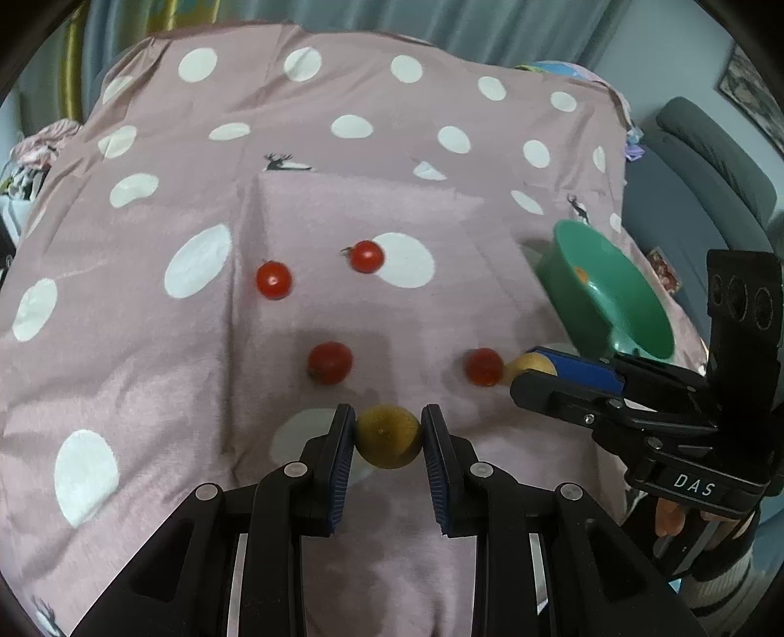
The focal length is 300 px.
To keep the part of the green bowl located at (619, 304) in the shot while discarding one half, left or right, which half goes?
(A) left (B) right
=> (A) left
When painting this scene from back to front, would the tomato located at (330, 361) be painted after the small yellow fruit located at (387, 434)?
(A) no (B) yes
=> (A) no
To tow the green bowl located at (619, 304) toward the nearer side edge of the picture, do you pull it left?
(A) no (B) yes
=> (A) no
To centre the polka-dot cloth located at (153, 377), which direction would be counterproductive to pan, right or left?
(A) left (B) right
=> (B) right
